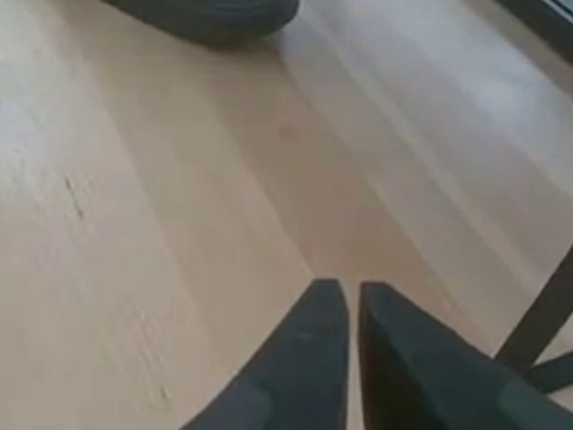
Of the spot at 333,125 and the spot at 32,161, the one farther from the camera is the spot at 333,125.
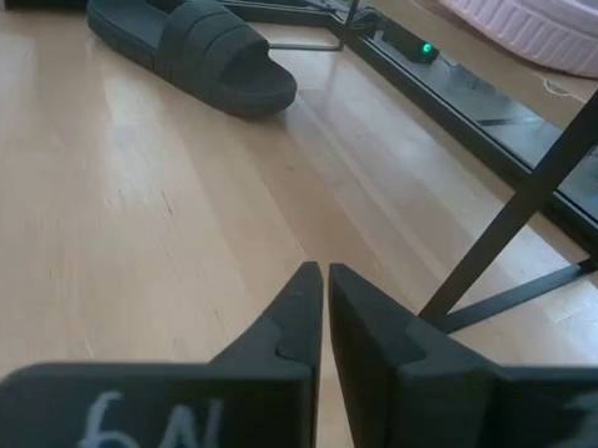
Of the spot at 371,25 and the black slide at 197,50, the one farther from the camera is the spot at 371,25.
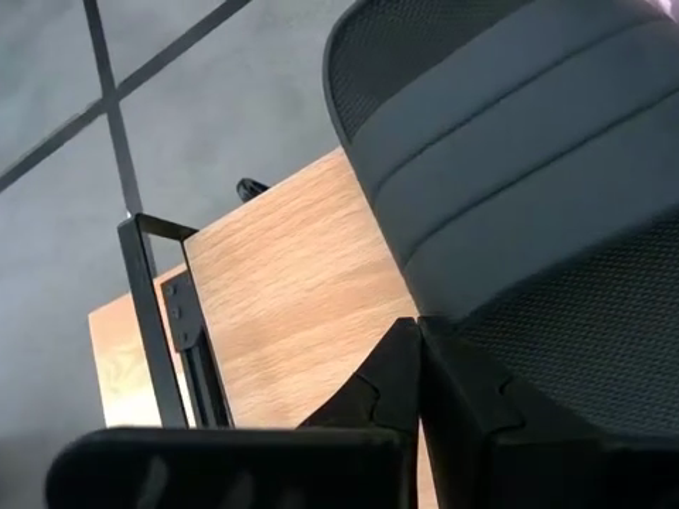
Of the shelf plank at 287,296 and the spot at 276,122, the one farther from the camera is the spot at 276,122.
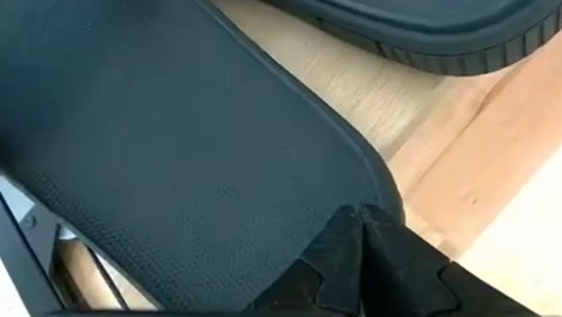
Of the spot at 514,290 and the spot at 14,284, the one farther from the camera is the spot at 14,284.
